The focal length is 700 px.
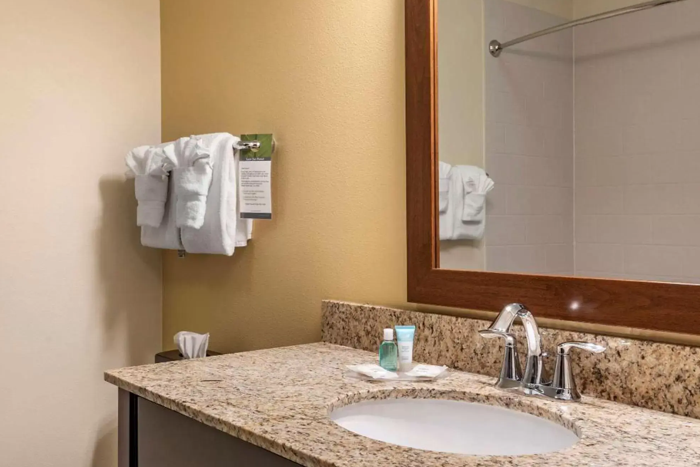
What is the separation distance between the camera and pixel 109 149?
2.11m

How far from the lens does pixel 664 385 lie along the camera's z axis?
101 centimetres

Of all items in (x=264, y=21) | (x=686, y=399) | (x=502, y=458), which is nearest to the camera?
(x=502, y=458)

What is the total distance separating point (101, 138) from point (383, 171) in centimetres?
101

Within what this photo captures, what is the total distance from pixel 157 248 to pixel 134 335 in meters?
0.28

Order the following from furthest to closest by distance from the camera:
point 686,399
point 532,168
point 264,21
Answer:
1. point 264,21
2. point 532,168
3. point 686,399

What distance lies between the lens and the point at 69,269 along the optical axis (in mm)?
2027

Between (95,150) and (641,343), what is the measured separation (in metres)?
1.63

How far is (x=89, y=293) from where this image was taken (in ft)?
6.80

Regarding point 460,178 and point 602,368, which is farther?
point 460,178

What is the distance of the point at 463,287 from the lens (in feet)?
4.40

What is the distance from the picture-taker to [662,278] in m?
1.06

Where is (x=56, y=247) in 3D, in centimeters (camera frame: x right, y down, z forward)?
(-84, 4, 200)

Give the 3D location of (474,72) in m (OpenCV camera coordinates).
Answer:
(0.24, -0.31, 1.34)

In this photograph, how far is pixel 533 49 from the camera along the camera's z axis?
1.25 m

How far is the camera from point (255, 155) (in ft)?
5.96

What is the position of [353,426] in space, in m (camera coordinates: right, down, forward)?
(0.01, 0.30, 1.09)

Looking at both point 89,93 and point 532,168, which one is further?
point 89,93

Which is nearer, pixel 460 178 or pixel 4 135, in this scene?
pixel 460 178

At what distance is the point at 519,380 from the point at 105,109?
1531 mm

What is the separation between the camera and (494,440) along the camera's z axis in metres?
1.08

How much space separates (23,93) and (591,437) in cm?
174

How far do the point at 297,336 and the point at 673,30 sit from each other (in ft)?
3.54
